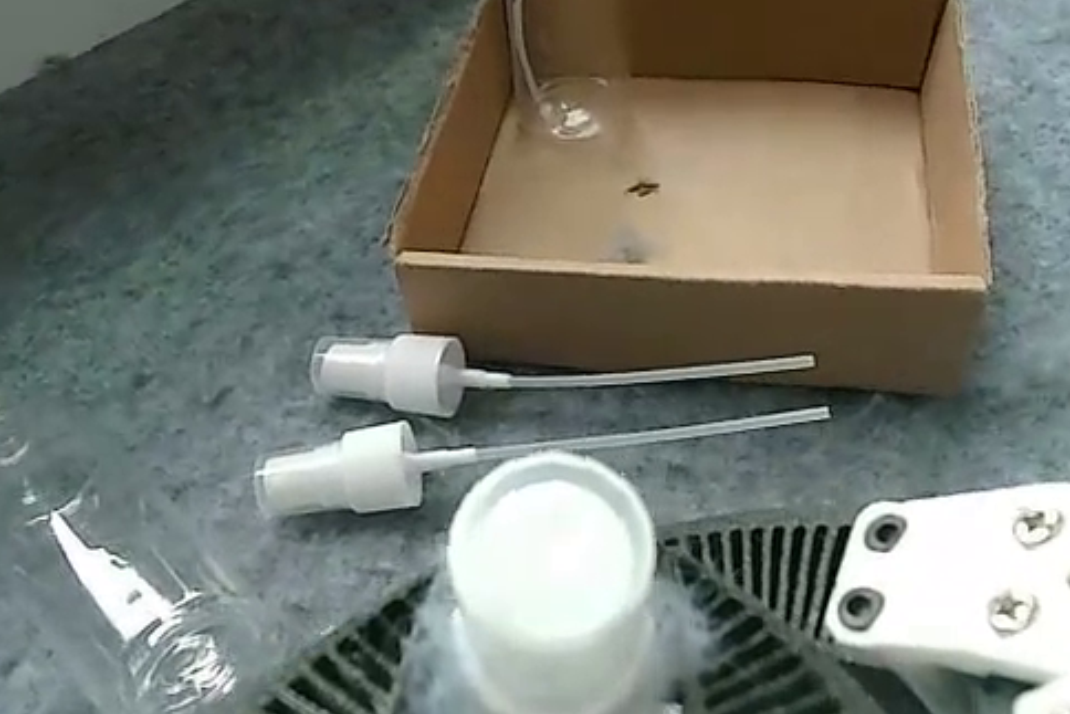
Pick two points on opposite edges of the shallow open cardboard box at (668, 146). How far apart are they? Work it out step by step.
True size ≈ 15.2 cm
Endpoints: (429, 132), (983, 166)
Apparent size = √((983 - 429)² + (166 - 132)²) = 555 px
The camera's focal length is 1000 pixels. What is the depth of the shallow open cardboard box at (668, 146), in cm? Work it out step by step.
Distance from the camera = focal length · true size / apparent size = 1000 · 15.2 / 555 = 27.4 cm
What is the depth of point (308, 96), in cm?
36.5
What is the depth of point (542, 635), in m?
0.092
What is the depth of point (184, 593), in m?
0.255
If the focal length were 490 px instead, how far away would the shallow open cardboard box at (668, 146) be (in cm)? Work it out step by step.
Distance from the camera = focal length · true size / apparent size = 490 · 15.2 / 555 = 13.4 cm
